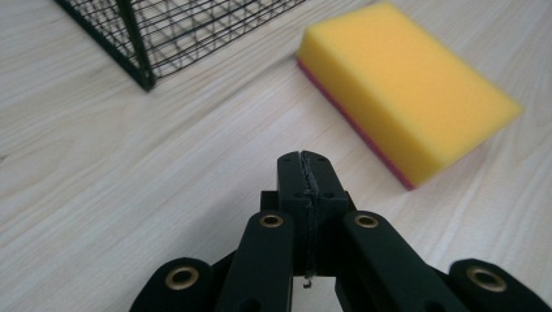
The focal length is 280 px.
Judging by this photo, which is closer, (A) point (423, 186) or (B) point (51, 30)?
(A) point (423, 186)

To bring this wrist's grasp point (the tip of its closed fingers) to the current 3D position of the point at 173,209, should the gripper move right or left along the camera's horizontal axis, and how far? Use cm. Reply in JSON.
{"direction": "left", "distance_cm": 5.9}

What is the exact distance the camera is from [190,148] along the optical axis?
0.498 feet

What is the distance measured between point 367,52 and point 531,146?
0.124 m

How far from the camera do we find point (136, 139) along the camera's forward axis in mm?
151

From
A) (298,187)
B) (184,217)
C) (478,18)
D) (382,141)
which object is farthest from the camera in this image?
(478,18)

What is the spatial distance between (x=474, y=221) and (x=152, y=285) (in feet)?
0.528

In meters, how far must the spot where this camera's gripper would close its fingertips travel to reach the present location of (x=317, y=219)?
0.036

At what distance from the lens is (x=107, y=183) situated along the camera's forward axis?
13.8 cm

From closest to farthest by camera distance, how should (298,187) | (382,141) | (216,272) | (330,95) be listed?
(216,272), (298,187), (382,141), (330,95)

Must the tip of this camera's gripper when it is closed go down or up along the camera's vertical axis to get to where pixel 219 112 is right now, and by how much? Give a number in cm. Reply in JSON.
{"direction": "up", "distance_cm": 3.3}

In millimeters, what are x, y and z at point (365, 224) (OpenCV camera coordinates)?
(23, 18, 73)

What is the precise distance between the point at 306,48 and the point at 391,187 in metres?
0.097

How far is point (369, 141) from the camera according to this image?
16.4cm

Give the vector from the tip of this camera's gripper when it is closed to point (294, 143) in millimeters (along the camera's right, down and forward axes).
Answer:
(1, -15, 47)

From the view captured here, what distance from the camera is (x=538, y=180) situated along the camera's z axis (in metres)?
0.167

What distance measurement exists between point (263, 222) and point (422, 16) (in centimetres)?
24.6

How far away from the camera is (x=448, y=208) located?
0.151 metres

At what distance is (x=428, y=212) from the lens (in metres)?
0.149

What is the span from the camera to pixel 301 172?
0.094 meters

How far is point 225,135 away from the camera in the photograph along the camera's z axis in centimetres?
15.8

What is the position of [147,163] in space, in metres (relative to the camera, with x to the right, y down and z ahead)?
(-0.066, 0.004, 0.145)

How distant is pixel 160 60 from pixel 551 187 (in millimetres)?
248

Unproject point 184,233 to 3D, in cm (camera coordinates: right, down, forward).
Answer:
(-4.3, 3.6, 13.1)

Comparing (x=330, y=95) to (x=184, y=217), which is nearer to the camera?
(x=184, y=217)

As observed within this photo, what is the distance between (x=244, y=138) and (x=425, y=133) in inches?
3.65

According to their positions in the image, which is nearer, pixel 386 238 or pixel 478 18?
pixel 386 238
